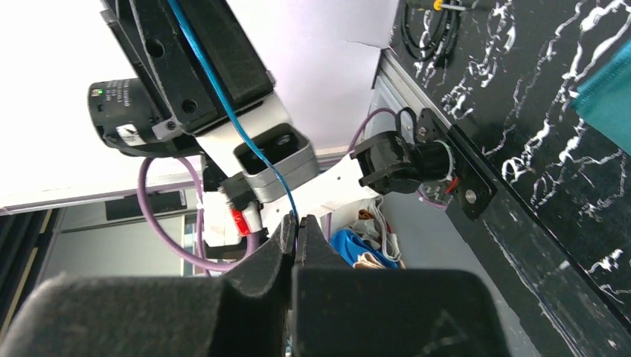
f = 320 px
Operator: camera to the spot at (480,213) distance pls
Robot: 45.5 cm
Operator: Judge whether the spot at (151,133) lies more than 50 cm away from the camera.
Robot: no
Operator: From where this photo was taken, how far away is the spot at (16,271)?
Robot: 256.5 cm
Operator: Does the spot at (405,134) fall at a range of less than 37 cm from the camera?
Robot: no
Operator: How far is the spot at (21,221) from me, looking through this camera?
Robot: 269.2 cm
